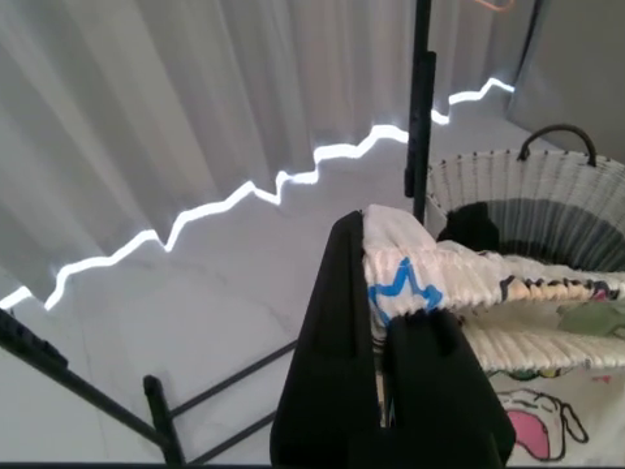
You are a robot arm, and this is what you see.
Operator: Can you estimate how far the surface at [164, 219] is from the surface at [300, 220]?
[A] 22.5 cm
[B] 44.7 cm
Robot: B
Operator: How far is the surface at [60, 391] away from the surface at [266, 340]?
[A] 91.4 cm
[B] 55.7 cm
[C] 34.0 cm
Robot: B
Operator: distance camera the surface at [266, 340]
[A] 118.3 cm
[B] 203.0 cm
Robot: A
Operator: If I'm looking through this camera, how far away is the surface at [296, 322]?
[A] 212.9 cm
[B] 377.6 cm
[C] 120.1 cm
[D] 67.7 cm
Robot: C
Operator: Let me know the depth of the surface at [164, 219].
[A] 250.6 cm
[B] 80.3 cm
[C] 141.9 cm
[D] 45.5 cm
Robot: C
